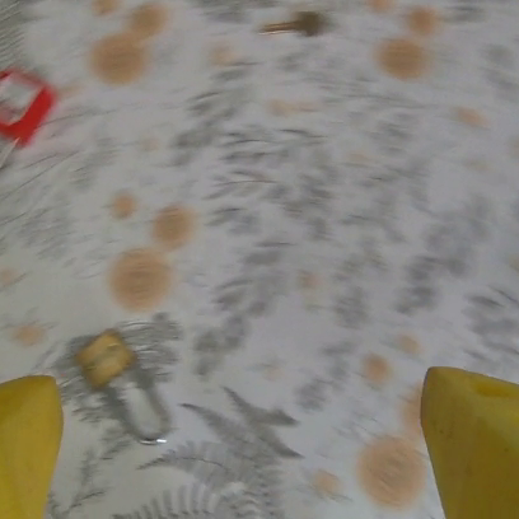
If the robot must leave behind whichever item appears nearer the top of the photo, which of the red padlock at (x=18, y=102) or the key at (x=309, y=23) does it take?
the red padlock

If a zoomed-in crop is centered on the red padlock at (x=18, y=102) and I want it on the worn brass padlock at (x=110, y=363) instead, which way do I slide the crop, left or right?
right

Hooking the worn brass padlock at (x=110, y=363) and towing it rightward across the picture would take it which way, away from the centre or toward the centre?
toward the centre

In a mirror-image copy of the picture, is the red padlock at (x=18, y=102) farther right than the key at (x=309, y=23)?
yes

